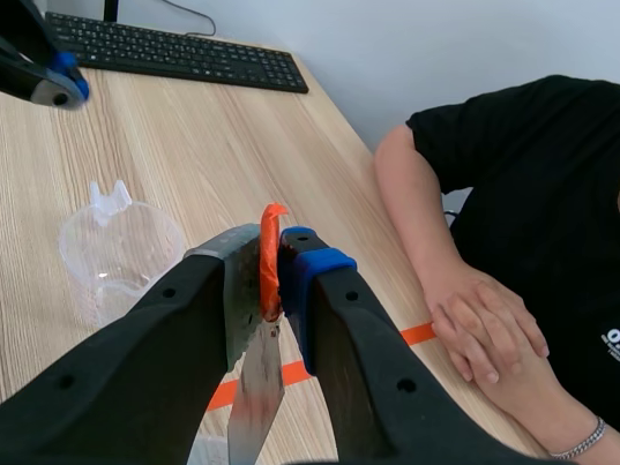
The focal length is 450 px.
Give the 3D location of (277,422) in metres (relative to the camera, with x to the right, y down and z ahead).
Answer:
(-0.029, 0.170, 0.403)

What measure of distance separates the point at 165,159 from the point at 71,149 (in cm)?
10.8

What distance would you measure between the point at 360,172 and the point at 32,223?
45.8 cm

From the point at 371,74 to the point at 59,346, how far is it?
2.450 ft

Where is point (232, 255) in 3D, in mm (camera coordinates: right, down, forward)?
(-18, 5, 108)

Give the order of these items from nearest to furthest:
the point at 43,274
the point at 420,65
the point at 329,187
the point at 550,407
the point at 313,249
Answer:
the point at 313,249
the point at 43,274
the point at 550,407
the point at 329,187
the point at 420,65

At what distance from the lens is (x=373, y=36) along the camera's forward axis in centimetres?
85.8

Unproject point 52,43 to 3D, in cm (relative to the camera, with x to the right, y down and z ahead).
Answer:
(-16.5, -12.2, 28.9)

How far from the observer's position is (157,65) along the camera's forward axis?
69.7 centimetres

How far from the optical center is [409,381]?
0.067 m

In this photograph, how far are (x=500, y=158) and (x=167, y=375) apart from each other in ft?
1.989

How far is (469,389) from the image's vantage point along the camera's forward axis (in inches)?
19.82

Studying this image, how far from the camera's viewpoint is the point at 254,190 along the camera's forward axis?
1.974 feet

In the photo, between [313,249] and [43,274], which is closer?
[313,249]

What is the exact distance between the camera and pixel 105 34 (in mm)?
695

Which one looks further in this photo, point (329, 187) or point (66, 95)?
point (329, 187)

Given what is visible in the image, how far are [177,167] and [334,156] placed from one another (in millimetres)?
259

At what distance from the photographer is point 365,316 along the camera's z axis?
0.083 metres

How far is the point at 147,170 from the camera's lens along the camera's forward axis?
1.817 feet

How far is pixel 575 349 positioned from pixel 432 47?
1.891 feet

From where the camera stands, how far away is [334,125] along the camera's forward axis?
2.606ft

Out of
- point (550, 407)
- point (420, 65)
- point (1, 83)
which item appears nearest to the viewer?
point (1, 83)
